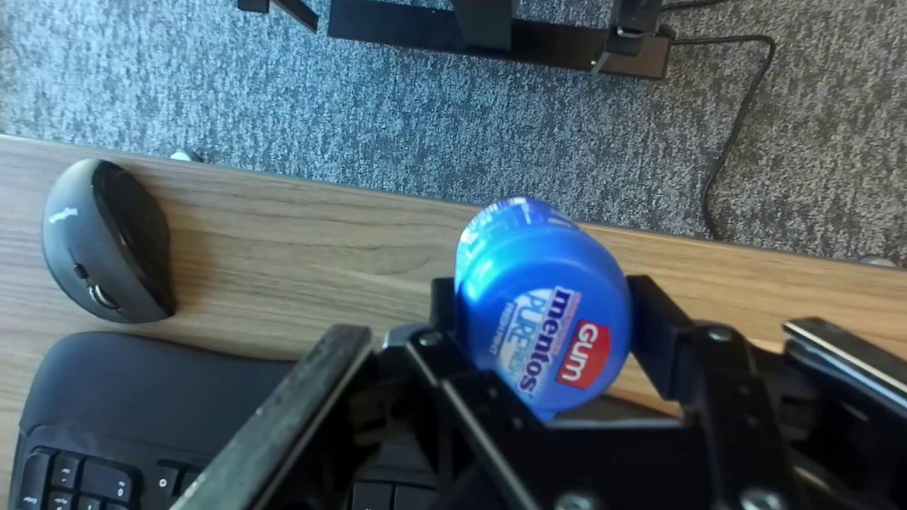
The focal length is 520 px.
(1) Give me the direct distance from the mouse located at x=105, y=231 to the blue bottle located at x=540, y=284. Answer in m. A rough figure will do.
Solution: The estimated distance from the blue bottle located at x=540, y=284 to the mouse located at x=105, y=231 is 0.27 meters.
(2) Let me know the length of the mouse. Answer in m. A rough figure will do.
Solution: Physically, the mouse is about 0.10 meters in length.
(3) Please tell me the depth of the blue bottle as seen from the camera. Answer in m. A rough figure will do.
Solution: From the lens, the blue bottle is about 0.14 meters away.
